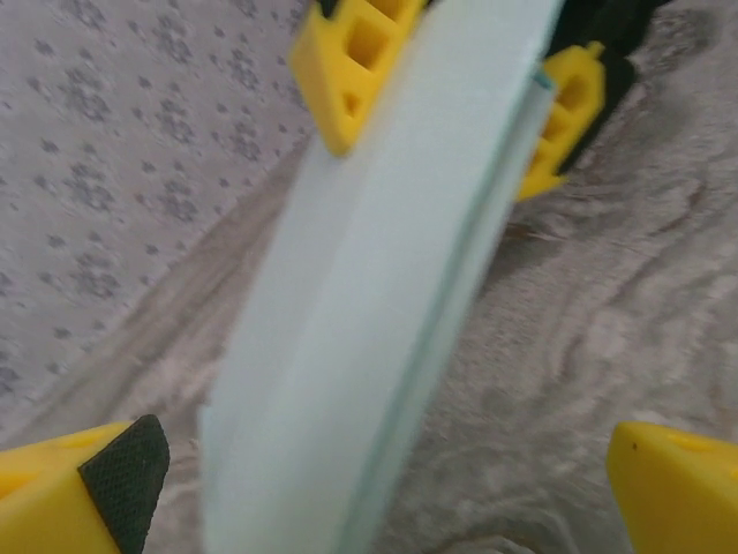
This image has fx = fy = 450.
1. Which is closer to where the photo was taken from, the spot at pixel (x=125, y=373) or the spot at pixel (x=155, y=478)?
The spot at pixel (x=155, y=478)
2. Which is closer to where the photo was taken from, the spot at pixel (x=235, y=166) or the spot at pixel (x=549, y=521)?
The spot at pixel (x=549, y=521)
3. Which is closer to where the photo was taken from, the spot at pixel (x=412, y=61) or the spot at pixel (x=640, y=356)?
The spot at pixel (x=412, y=61)
4. How far into the scene is the spot at pixel (x=624, y=314), counting from the camera?
173 mm
5. Kindly provide the distance between the spot at pixel (x=549, y=521) and the spot at pixel (x=235, y=166).
514 mm
